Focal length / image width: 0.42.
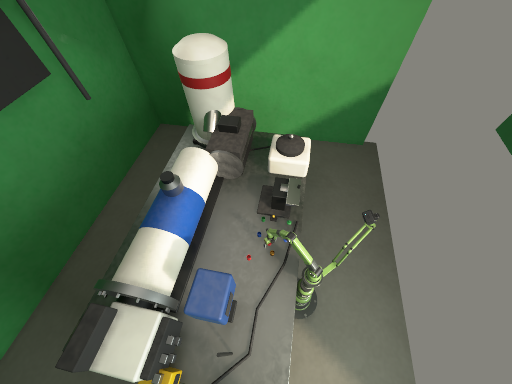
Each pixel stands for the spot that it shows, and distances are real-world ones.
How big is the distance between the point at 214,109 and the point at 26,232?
2393 millimetres

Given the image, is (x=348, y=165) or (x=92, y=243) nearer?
(x=92, y=243)

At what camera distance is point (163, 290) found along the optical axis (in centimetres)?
164.5

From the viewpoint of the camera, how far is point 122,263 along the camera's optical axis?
65.61 inches

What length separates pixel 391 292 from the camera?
8.464 feet

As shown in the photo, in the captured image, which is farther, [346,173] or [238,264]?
[346,173]

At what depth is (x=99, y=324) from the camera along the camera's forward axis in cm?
134.6

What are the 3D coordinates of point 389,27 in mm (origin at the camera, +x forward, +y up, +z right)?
(2576, 1887, 1531)

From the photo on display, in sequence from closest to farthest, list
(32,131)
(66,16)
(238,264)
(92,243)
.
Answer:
(238,264), (32,131), (66,16), (92,243)

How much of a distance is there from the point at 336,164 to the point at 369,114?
0.891 meters

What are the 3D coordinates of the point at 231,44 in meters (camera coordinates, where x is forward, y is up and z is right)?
(3.044, 2.000, -0.332)

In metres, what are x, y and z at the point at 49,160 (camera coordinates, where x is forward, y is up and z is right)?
(2.512, 0.352, -2.310)

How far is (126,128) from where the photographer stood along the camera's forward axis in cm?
359.1

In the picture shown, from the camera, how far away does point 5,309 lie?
2295mm

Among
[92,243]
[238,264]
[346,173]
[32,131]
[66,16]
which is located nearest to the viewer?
[238,264]

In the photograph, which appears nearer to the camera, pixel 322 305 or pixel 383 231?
pixel 322 305

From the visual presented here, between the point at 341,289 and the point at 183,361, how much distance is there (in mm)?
1812

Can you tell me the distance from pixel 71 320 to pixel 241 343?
2134mm

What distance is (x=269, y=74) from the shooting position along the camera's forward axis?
327.4cm

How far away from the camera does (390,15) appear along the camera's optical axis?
8.168ft

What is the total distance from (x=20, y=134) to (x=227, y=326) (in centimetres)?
268.8

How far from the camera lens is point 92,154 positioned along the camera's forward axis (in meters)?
3.044

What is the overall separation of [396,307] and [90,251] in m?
3.809
